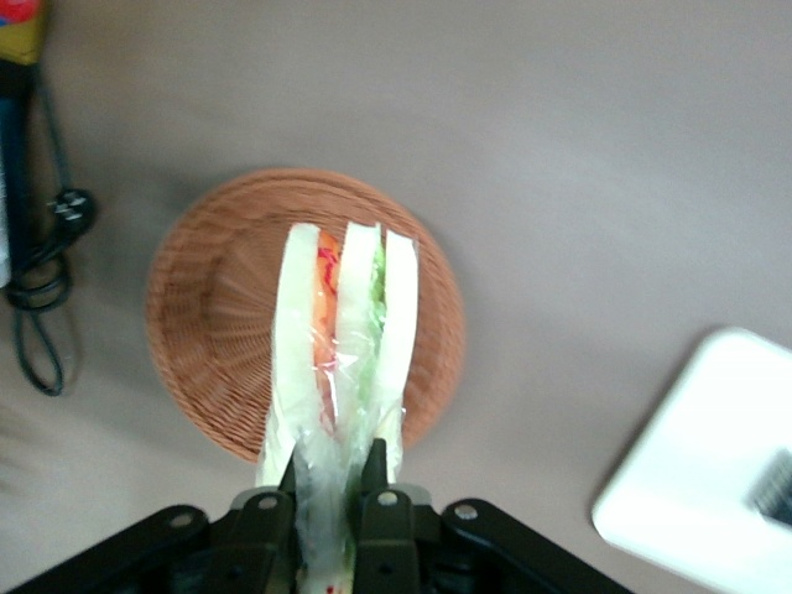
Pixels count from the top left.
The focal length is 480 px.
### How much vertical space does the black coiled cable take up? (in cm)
About 2.6 cm

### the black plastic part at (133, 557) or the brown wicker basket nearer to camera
The black plastic part

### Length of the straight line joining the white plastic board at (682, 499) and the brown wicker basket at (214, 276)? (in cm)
About 55.1 cm

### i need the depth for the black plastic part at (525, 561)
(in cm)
About 8.7 cm

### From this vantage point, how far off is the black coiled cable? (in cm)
About 49.3 cm

